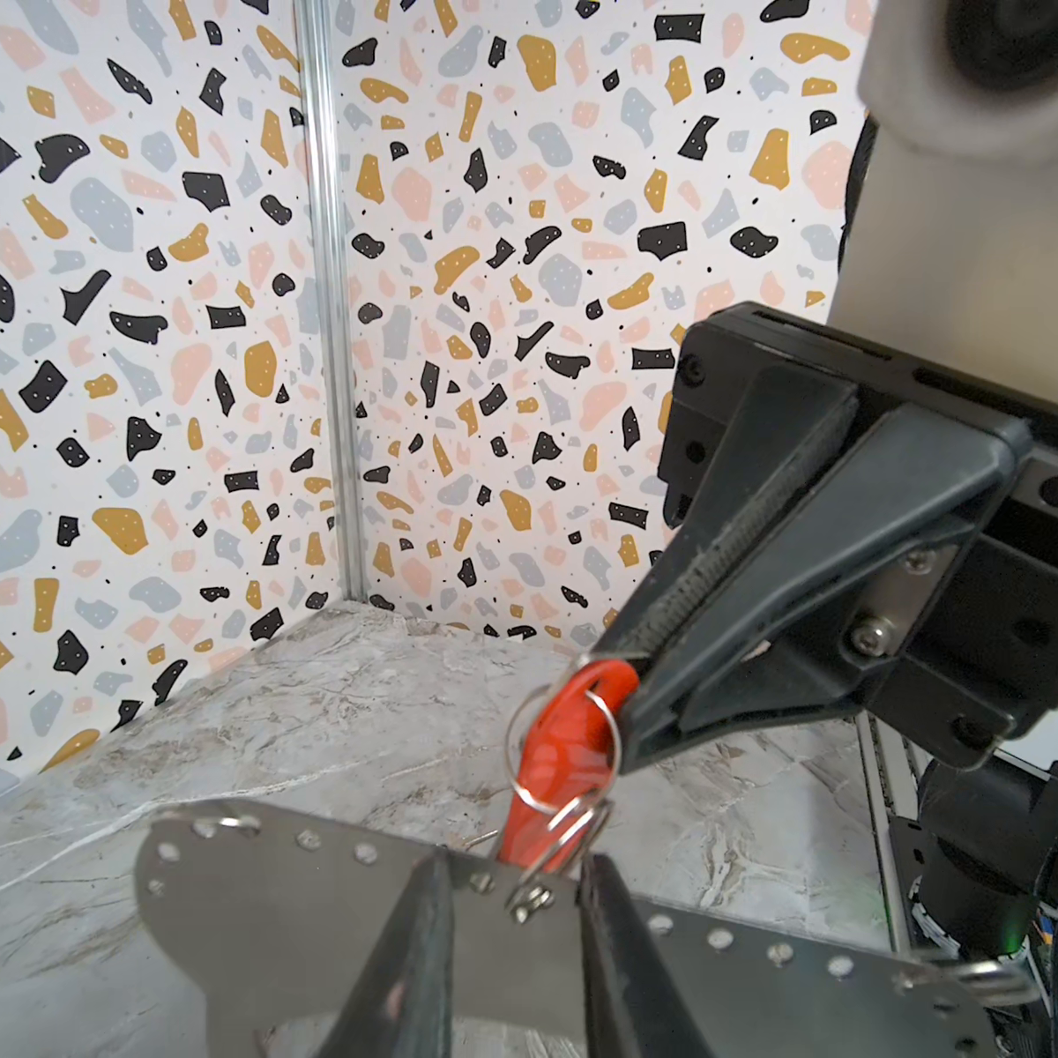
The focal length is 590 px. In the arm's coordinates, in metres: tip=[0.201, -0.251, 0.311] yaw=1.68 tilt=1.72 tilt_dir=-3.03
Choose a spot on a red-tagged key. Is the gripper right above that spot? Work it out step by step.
Red-tagged key: at (569, 751)
Going straight down, the gripper lands at: (514, 900)
Error right in the picture ≈ 0.009 m
Error up in the picture ≈ 0.005 m
Picture right, in the arm's axes = (cos(yaw), sin(yaw)) = (cos(1.68), sin(1.68)) = (-0.109, 0.994)
Picture up, in the arm's axes = (-sin(yaw), cos(yaw)) = (-0.994, -0.109)
Move = error right * picture right + error up * picture up = 0.009 * (-0.109, 0.994) + 0.005 * (-0.994, -0.109) = (-0.006, 0.008) m
New position = tip + move = (0.201, -0.251) + (-0.006, 0.008) = (0.195, -0.243) m
Distance to move = sqrt((-0.006)^2 + 0.008^2) = 0.010 m
Lined up (within 0.02 m)? 0.010 < 0.02, so yes
